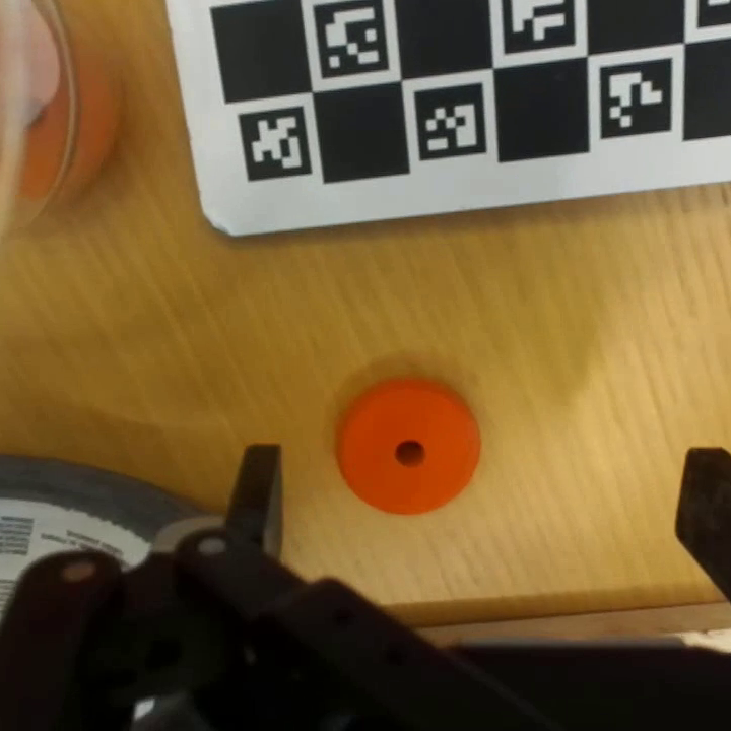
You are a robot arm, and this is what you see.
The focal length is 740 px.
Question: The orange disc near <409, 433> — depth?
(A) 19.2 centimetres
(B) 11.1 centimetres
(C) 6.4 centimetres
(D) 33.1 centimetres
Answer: A

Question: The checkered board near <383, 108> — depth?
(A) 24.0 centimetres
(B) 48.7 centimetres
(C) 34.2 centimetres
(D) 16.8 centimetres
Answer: D

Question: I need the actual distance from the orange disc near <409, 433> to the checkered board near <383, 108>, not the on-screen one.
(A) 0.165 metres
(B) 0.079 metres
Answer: B

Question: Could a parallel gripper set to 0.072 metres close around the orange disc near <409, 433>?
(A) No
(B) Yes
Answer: B

